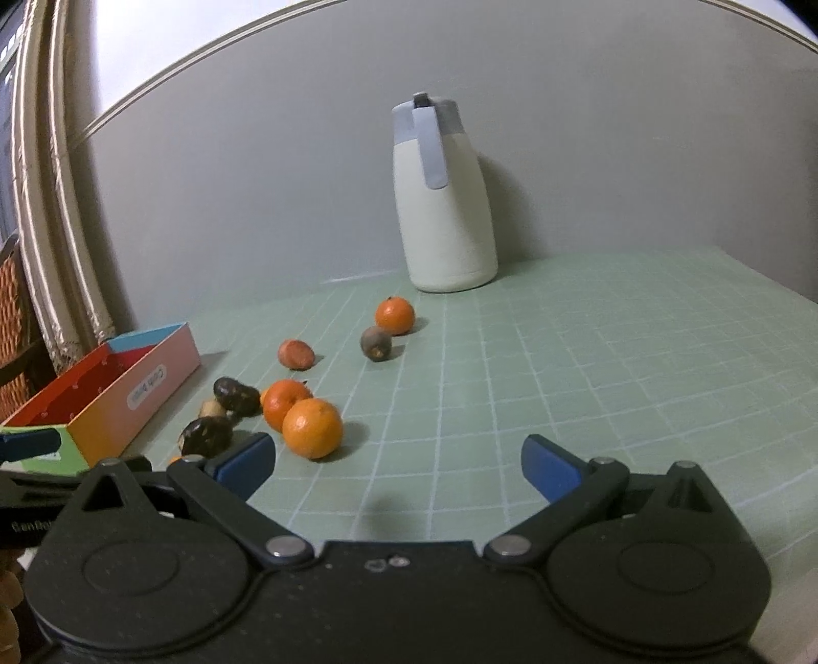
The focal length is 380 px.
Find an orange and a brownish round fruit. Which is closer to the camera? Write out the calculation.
Orange: at (313, 427), depth ≈ 22.4 cm
Brownish round fruit: at (296, 356), depth ≈ 36.4 cm
Comparison: 22.4 < 36.4
Answer: orange
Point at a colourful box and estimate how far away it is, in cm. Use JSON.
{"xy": [97, 406], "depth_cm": 25.4}
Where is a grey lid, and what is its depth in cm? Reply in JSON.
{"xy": [450, 123], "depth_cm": 41.7}
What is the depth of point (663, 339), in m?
0.277
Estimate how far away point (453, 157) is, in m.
0.425
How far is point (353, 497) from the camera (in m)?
0.200
